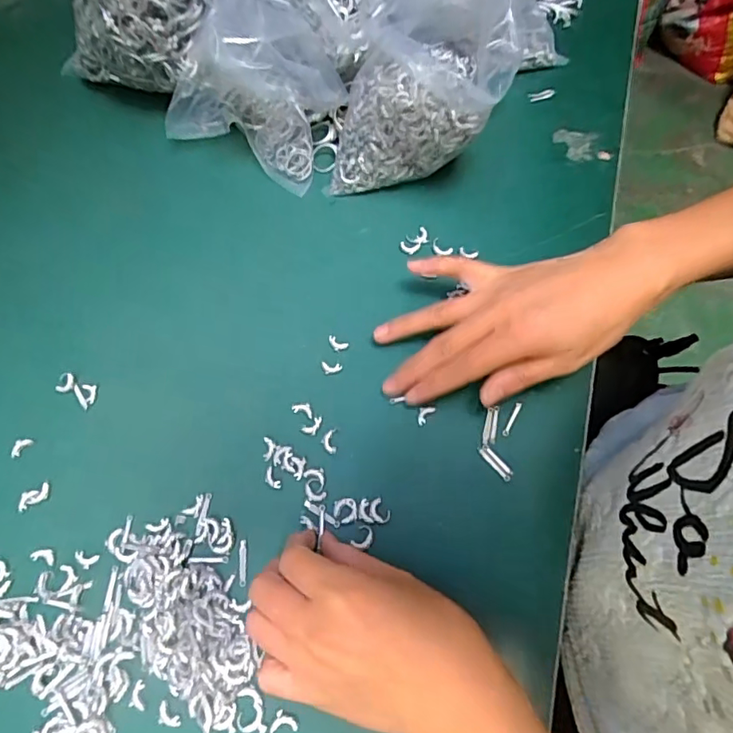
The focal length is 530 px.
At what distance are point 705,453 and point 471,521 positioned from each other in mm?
133

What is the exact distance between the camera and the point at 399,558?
0.302m

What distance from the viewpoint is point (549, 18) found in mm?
469

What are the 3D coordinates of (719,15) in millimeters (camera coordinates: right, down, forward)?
(897, -891, 1327)

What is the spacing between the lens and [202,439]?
329 mm

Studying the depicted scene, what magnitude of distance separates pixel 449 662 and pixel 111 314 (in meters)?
0.296

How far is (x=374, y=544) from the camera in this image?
30.5cm

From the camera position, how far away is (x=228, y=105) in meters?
0.410

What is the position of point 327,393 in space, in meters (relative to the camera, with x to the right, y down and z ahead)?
(-0.025, 0.017, 0.339)

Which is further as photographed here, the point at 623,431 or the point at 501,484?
the point at 623,431

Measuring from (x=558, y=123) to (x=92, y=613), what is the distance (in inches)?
18.54

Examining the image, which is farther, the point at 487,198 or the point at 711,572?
the point at 487,198

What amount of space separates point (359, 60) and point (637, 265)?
25.3cm

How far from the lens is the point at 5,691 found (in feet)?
0.910

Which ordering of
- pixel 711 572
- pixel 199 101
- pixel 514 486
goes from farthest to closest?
1. pixel 199 101
2. pixel 514 486
3. pixel 711 572

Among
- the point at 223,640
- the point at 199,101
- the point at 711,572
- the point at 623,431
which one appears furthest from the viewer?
the point at 199,101

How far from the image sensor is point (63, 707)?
0.900 ft

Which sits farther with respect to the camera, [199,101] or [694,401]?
[199,101]

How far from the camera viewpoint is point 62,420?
335 mm

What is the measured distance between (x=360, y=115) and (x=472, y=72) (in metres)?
0.081

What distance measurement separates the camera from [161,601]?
0.287 metres

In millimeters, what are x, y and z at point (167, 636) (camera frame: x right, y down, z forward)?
(-105, 142, 281)

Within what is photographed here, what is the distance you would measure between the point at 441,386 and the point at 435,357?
0.059 feet
